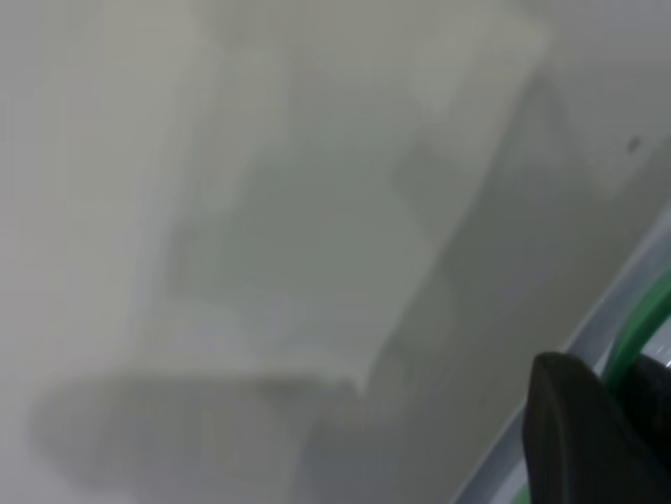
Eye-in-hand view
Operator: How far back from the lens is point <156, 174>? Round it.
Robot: 22 cm.
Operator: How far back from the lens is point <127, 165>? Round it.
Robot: 21 cm.
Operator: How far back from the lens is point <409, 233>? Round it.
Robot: 23 cm.
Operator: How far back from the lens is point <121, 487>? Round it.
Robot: 20 cm.
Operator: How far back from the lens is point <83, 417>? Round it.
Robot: 20 cm.
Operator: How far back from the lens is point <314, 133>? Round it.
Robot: 23 cm.
